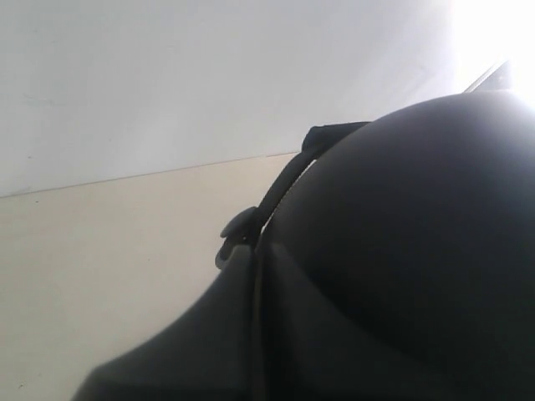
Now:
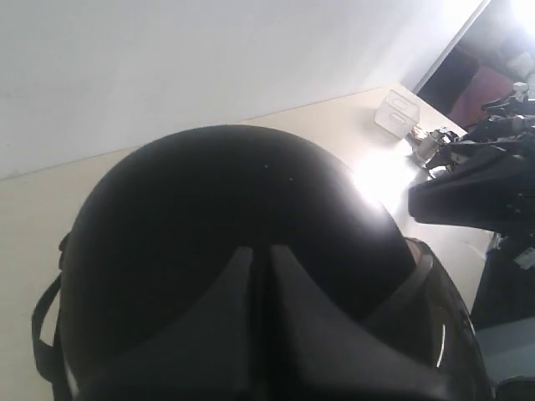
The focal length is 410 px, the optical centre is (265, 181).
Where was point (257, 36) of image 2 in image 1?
[306, 69]
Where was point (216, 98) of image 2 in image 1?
[246, 127]
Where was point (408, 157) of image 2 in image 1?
hidden
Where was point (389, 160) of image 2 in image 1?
hidden
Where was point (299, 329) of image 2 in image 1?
on the gripper
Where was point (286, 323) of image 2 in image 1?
on the gripper
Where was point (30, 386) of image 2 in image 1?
out of view
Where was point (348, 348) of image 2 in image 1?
on the gripper
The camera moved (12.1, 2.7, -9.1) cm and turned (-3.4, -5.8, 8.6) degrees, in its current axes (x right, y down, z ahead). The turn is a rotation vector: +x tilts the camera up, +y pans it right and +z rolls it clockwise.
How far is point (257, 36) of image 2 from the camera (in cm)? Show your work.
In image 1: (306, 69)
Lens distortion: small
Without the rotation = (306, 69) rotated by (3.4, 5.8, -8.6) degrees = (330, 33)
Disparity in x = 330 - 257 = 73 px
Pixels from centre = 330 - 265 = 65 px
Depth = (focal length × move right - pixels from centre × move ahead) / disparity = (410 × 12.1 - 65 × (-9.1)) / 73 = (4961 - (-591.5)) / 73 = 5552.5 / 73 = 76.1 cm
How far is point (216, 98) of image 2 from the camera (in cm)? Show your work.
In image 1: (246, 127)
Lens distortion: small
Without the rotation = (246, 127) rotated by (3.4, 5.8, -8.6) degrees = (278, 103)
Disparity in x = 278 - 216 = 62 px
Pixels from centre = 278 - 265 = 13 px
Depth = (focal length × move right - pixels from centre × move ahead) / disparity = (410 × 12.1 - 13 × (-9.1)) / 62 = (4961 - (-118.3)) / 62 = 5079.3 / 62 = 81.9 cm
